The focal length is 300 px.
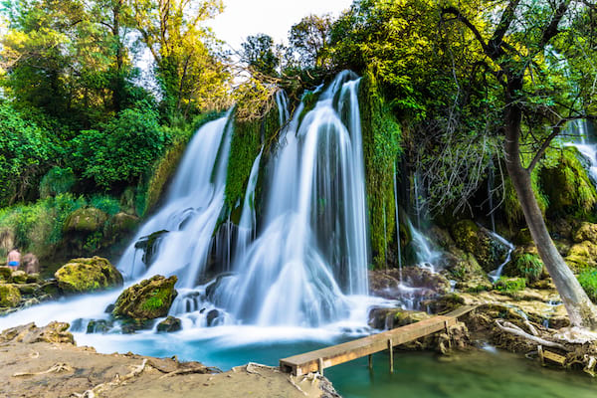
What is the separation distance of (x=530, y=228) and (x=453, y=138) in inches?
107

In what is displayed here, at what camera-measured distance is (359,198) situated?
27.7 ft

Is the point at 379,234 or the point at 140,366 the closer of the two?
the point at 140,366

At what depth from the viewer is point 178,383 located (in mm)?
2955

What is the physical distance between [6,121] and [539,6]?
1631cm

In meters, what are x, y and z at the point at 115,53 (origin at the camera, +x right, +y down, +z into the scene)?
(-9.15, -7.31, 15.25)

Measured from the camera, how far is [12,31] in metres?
13.3

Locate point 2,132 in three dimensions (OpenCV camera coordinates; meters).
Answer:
(-11.19, -2.50, 11.50)

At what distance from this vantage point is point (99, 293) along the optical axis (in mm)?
8109

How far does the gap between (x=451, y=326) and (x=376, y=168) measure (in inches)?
181

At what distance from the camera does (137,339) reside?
5785 mm

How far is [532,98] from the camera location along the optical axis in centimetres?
427

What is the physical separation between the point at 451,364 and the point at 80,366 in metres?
4.83

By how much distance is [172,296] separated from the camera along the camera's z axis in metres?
7.30

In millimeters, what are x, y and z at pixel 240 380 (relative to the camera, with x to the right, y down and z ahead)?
(-576, 1795, 3008)

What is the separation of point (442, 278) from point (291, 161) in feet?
17.6

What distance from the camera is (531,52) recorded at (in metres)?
4.36

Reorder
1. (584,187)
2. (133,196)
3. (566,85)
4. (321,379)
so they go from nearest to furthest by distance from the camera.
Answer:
(321,379) → (566,85) → (584,187) → (133,196)

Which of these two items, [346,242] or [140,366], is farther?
[346,242]

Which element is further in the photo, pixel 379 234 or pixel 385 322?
pixel 379 234

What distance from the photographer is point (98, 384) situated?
2922 millimetres

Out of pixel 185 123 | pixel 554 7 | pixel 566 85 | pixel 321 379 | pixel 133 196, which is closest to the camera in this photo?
pixel 321 379

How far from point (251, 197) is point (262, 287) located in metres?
3.08
